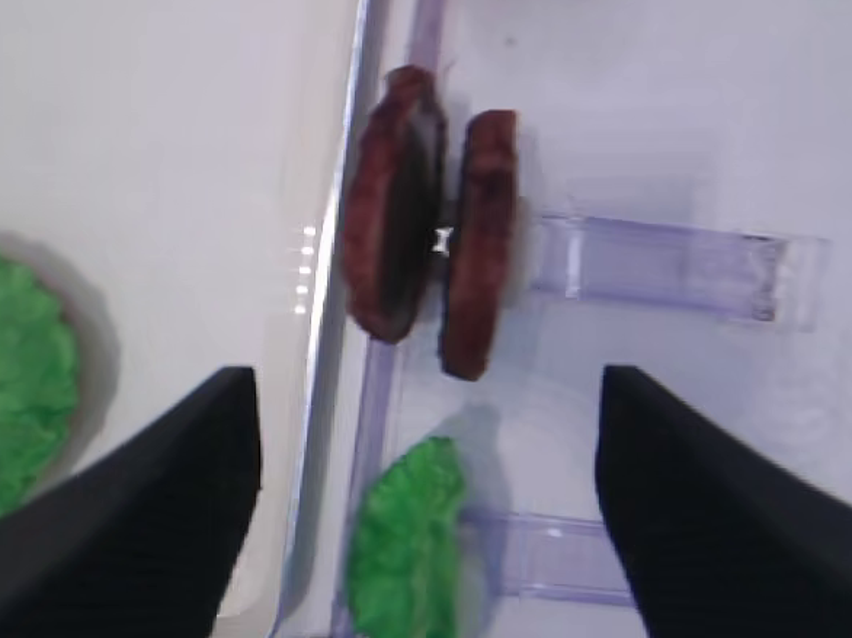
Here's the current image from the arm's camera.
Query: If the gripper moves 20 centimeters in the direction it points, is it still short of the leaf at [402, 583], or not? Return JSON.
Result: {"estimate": false}
